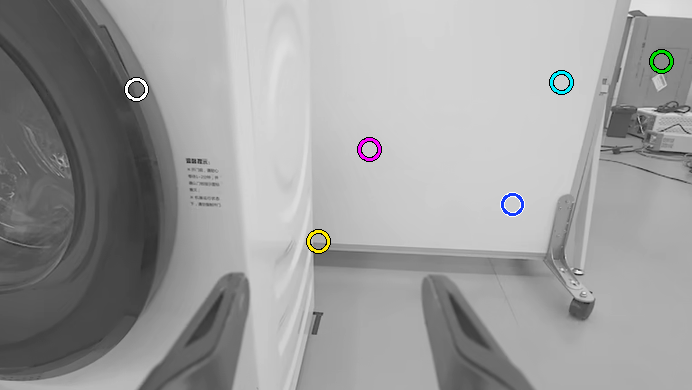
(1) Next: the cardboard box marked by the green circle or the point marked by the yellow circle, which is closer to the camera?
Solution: The point marked by the yellow circle.
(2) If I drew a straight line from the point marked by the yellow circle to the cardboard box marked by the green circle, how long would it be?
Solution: 2.553 m.
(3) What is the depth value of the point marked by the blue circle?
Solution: 1.026 m.
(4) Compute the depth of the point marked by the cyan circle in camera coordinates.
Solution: 0.936 m.
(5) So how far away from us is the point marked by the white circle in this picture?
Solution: 0.339 m.
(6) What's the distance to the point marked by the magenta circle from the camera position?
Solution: 0.966 m.
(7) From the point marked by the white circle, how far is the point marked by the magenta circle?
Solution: 0.661 m.
